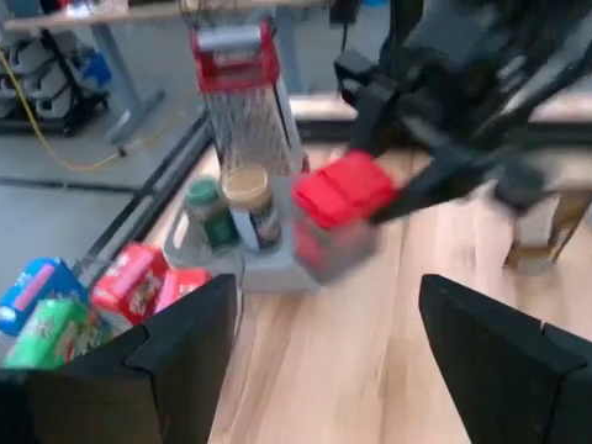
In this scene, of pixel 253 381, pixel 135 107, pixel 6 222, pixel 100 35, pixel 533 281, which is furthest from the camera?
pixel 135 107

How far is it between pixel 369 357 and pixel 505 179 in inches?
9.86

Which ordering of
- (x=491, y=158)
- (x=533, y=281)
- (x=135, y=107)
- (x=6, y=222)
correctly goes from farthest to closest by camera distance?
(x=135, y=107), (x=6, y=222), (x=533, y=281), (x=491, y=158)

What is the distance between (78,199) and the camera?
7.739ft

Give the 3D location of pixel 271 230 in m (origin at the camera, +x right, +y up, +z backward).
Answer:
(-0.033, -0.011, -0.540)

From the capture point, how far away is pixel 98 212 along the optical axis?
7.345 ft

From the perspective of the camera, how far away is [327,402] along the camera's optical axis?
402 mm

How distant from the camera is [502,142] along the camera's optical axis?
25.72 inches

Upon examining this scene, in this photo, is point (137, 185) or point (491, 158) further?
point (137, 185)

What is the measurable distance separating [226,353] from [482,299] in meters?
0.060

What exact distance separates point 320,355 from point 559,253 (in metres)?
0.308

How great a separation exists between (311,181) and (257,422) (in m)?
0.268

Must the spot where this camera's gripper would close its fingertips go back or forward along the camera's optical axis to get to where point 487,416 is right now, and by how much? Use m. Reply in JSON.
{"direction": "back", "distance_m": 0.033}

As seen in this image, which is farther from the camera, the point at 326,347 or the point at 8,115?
the point at 8,115

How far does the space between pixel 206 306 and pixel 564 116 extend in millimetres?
785

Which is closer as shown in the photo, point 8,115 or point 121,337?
point 121,337

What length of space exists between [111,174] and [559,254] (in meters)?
2.540

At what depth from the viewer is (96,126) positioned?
301.5cm

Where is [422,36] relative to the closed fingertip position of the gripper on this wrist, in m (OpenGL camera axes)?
(0.069, 0.136, -0.139)

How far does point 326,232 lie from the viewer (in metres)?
0.259

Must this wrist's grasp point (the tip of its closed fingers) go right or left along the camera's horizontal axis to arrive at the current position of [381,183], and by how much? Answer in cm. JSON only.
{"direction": "right", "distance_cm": 4.7}

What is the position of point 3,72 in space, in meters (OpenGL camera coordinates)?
(-2.028, 1.037, -2.733)

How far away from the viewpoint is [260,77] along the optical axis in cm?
54.9

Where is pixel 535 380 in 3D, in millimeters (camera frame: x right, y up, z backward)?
(38, -25, -63)

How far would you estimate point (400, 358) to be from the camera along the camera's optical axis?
0.424 m

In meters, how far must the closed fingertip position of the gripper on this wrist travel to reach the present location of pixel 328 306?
0.386

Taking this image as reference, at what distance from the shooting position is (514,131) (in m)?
0.664
